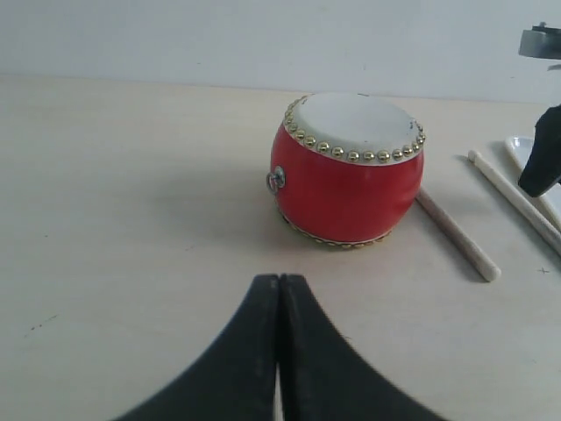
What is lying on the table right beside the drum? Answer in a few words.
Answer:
Two drumsticks
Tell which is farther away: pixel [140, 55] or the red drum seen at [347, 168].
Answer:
Pixel [140, 55].
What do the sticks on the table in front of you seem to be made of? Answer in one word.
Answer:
Wood
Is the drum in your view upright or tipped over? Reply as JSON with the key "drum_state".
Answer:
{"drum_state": "upright"}
